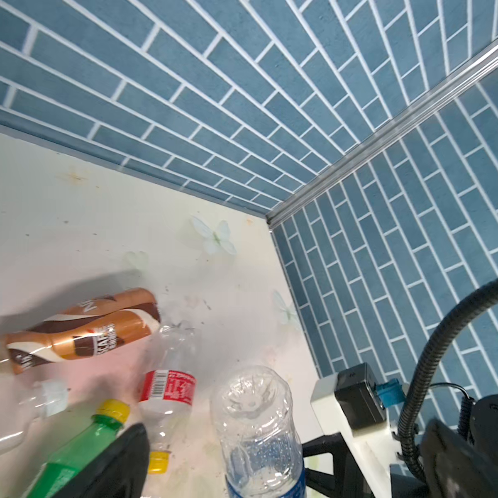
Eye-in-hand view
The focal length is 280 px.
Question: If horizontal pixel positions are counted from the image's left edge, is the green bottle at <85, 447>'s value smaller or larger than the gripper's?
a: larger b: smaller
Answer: b

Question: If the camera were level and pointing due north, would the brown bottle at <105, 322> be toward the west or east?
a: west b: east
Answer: a

